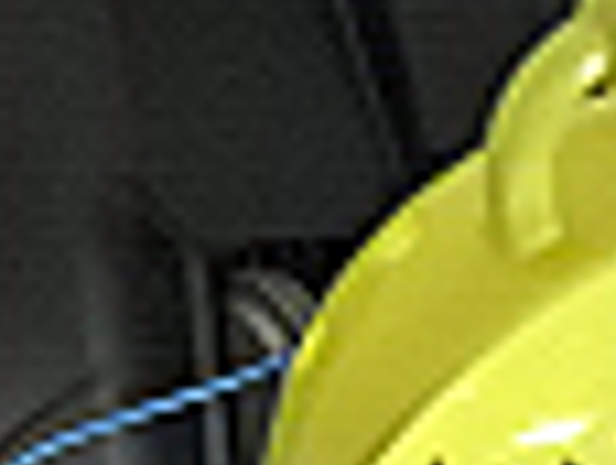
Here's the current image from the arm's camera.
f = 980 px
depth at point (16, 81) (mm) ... 465
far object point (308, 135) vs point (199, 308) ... point (308, 135)
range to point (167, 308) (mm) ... 453
